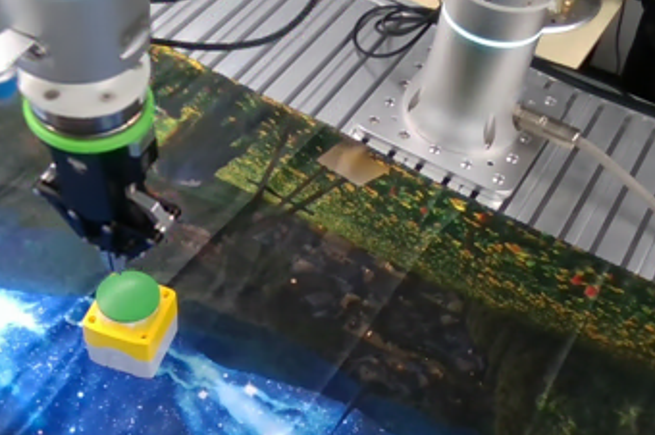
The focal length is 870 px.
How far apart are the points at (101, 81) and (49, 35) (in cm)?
4.6
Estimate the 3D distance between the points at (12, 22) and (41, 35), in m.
0.018
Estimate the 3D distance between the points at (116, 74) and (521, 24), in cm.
58.5
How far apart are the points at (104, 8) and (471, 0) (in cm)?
58.0
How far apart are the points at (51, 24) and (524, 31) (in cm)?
64.4
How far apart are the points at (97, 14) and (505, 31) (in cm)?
60.6
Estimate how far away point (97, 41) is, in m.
0.525
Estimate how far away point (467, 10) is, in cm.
99.8
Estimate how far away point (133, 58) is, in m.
0.558
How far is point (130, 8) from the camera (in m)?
0.527
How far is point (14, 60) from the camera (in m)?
0.543
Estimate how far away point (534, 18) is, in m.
0.994
